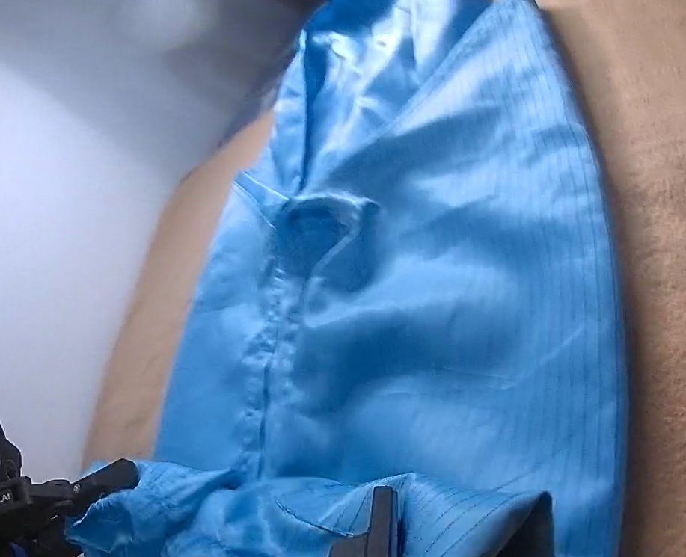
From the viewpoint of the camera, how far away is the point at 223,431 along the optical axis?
0.250 m

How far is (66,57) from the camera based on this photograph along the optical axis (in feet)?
2.030

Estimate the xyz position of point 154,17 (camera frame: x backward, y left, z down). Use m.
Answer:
(-0.743, 0.373, -0.528)

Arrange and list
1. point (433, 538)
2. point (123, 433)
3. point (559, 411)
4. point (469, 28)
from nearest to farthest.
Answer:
point (433, 538)
point (559, 411)
point (469, 28)
point (123, 433)

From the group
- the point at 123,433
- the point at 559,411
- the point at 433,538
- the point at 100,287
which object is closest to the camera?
the point at 433,538

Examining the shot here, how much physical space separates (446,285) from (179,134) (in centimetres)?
68.8

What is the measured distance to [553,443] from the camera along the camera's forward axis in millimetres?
120

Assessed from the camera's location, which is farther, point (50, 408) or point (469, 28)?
point (50, 408)

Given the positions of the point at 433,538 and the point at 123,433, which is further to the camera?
the point at 123,433

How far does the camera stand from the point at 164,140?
712 millimetres

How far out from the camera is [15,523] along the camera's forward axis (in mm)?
197

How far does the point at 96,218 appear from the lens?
61.2 centimetres

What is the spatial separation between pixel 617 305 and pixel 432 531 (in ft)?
0.308

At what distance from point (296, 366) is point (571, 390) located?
0.131 meters

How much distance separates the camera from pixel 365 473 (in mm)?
168

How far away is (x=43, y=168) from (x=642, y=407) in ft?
2.432

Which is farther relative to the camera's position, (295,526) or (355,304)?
(355,304)

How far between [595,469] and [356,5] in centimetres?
45.4

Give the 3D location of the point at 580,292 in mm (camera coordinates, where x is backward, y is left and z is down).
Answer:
(-140, -79, 2)

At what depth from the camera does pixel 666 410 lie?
111 millimetres

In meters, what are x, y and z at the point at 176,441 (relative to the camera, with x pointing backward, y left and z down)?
(-0.282, 0.115, 0.105)

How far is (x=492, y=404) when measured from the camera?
0.472 ft

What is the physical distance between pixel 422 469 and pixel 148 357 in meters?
0.393
